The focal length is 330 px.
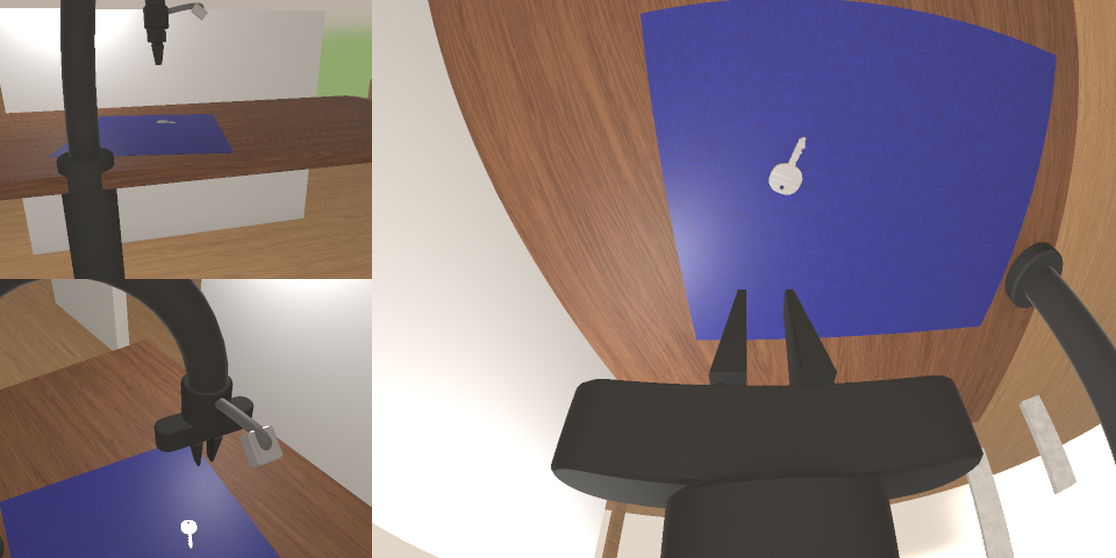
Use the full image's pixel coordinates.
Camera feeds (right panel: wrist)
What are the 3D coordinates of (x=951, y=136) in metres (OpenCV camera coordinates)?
(0.181, -0.124, 0.234)

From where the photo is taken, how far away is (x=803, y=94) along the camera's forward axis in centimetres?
22.8

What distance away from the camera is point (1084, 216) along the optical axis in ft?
3.07

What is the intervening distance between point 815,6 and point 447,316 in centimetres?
58.4

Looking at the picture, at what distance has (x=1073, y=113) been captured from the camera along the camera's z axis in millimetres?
192

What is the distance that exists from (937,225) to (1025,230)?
0.13 metres

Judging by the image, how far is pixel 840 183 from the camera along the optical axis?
27.1 centimetres

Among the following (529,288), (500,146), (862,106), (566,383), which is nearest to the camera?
(862,106)

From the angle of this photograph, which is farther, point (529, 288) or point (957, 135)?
point (529, 288)

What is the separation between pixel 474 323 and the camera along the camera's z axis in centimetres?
41.0

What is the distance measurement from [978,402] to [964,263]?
36.6 centimetres

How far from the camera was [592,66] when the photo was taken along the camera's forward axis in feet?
0.70

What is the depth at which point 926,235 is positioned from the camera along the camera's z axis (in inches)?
11.63

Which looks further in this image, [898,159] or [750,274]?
[750,274]

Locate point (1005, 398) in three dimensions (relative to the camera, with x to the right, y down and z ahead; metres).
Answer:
(1.888, 0.858, 1.779)

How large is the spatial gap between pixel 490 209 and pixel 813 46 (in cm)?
57.4

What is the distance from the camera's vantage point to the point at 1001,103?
0.21 m
